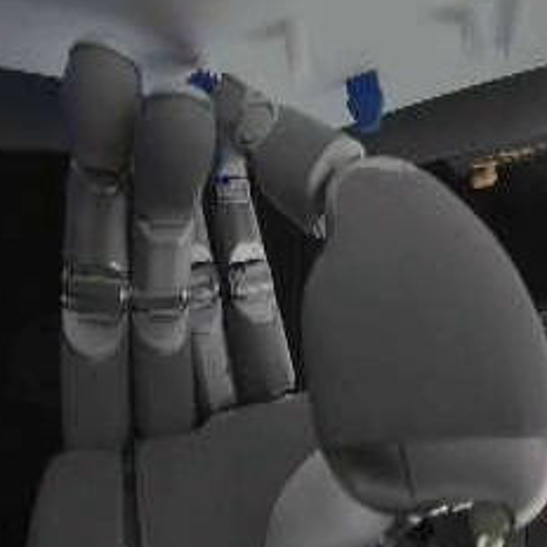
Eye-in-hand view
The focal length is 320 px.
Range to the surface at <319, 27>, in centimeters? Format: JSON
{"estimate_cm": 10.5}

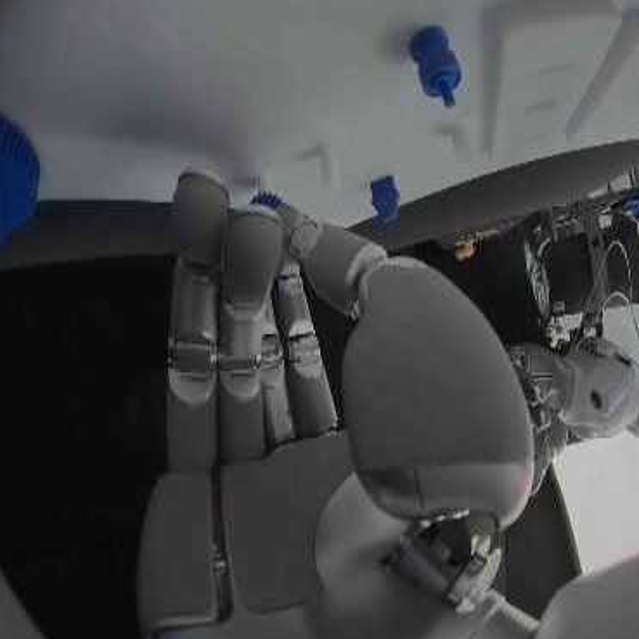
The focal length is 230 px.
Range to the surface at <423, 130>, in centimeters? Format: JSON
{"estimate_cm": 9.9}

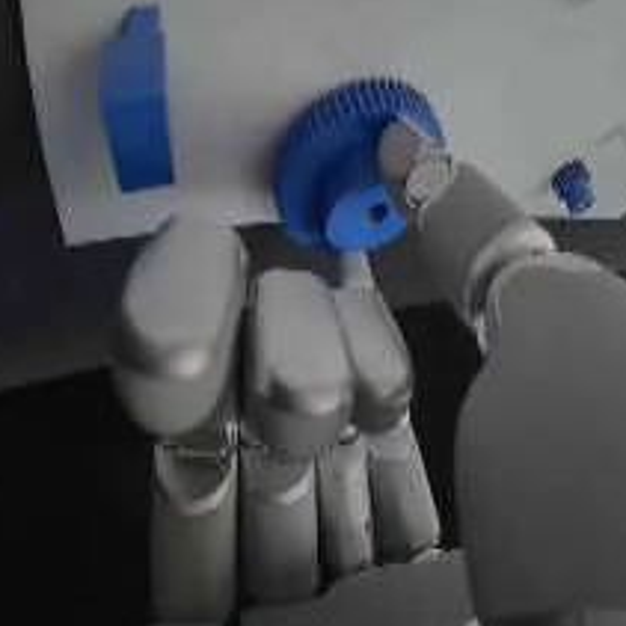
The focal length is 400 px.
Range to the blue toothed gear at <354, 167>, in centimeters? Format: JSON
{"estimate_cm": 12.4}

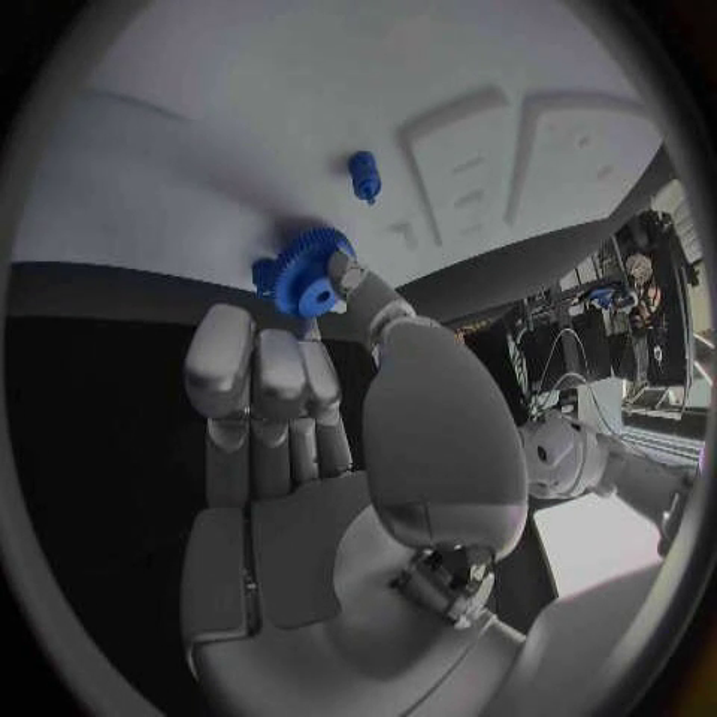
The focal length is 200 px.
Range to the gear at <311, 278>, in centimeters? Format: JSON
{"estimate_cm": 12.3}

